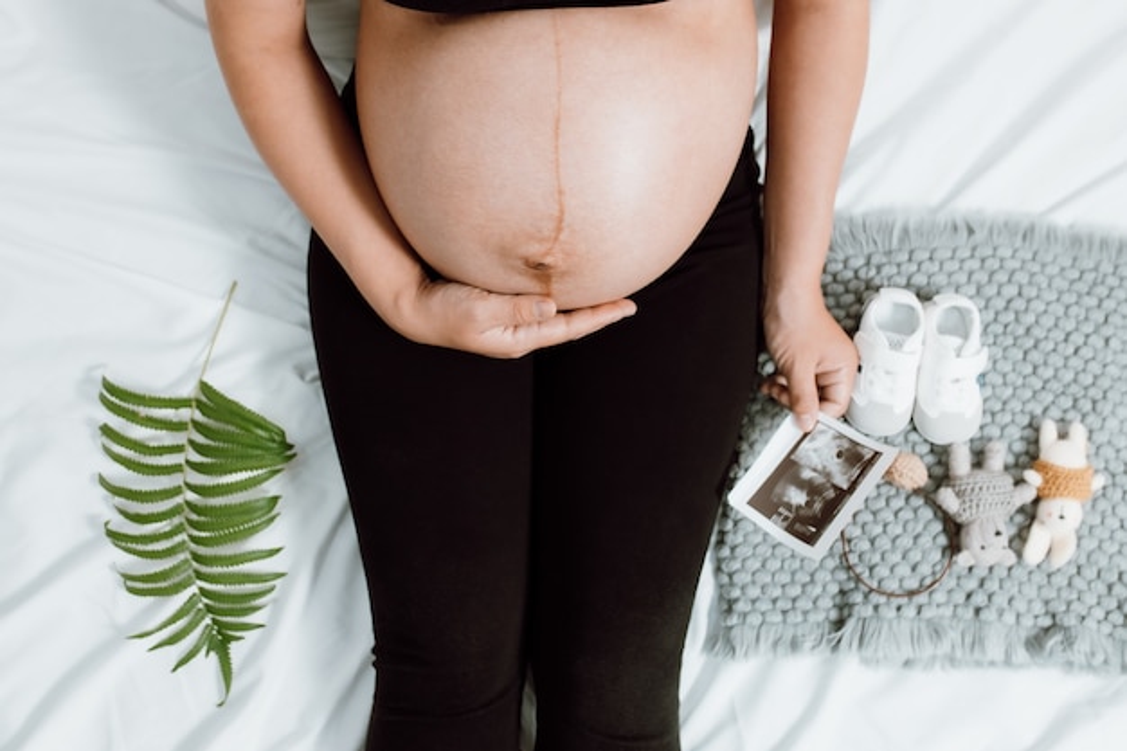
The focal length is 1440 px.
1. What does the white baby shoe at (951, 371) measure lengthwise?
0.111 meters.
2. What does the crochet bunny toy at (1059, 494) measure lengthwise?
0.106 meters.
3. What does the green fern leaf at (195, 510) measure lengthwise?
0.303 meters.
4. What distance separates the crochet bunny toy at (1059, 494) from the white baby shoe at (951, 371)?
0.120 meters.
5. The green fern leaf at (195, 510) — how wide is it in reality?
0.130 meters.
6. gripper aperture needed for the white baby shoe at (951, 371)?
0.045 meters.
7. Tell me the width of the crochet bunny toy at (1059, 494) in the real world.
0.048 meters.
